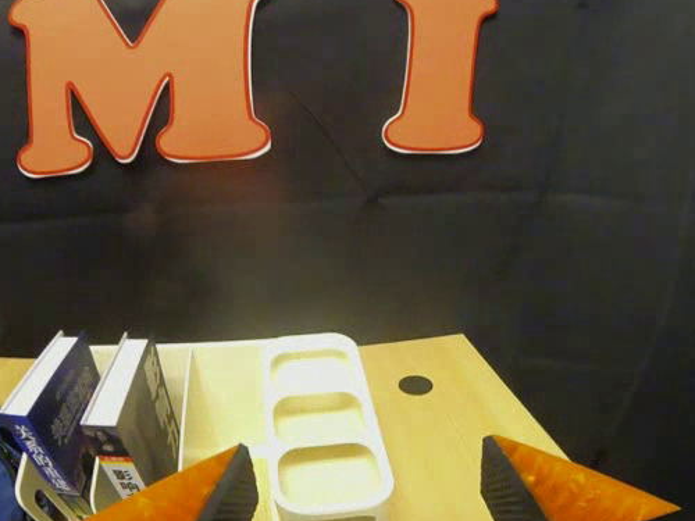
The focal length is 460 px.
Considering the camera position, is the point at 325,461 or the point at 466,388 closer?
the point at 325,461

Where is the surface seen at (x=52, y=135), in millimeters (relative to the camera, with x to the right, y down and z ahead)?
(-403, -193, 492)

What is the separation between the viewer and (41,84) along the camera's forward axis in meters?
0.45

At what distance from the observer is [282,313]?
2.311ft

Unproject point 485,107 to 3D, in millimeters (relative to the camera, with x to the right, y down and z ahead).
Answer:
(213, -266, 628)

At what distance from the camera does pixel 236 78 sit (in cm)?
52.4

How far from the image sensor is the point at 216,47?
1.632 ft

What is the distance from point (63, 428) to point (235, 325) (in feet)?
1.31

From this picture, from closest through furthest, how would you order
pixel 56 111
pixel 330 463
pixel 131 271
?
pixel 330 463, pixel 56 111, pixel 131 271

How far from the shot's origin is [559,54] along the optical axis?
62.2 centimetres

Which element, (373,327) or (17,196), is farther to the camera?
(373,327)

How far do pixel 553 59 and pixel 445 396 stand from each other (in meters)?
0.65

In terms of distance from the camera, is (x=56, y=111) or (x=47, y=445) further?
(x=56, y=111)

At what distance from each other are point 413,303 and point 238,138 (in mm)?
419

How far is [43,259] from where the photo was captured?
575 mm

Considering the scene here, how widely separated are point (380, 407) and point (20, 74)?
2.468ft

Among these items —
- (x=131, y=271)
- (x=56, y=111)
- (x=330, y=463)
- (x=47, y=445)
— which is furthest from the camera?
(x=131, y=271)

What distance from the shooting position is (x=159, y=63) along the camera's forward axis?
48.8cm

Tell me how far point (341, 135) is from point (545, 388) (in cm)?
76.9

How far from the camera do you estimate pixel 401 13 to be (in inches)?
21.13

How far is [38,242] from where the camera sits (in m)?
0.56

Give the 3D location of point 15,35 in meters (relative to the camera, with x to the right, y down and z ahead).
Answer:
(-0.455, -0.351, 0.408)

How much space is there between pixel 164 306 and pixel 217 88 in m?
0.38
